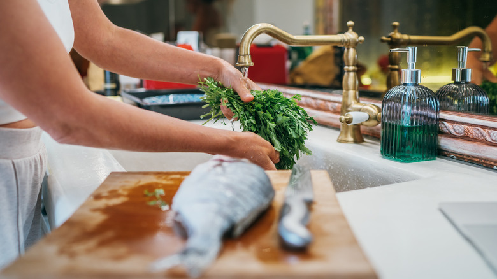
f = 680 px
Not the length, the width: how wide is the green glass soap dispenser at (409, 116)? Approximately 0.10 m.
I want to know how far the dark tray at (170, 106) is from the green glass soap dispenser at (409, 116). Approximately 0.66 m.
Checking: how far is the bunch of parsley at (264, 118) from my camera right now? Approximately 1.20 m.
Find the depth of the dark tray at (170, 106). Approximately 1.70 m.
Which one is less deep in the scene, the kitchen knife at (296, 209) or the green glass soap dispenser at (409, 116)? The kitchen knife.
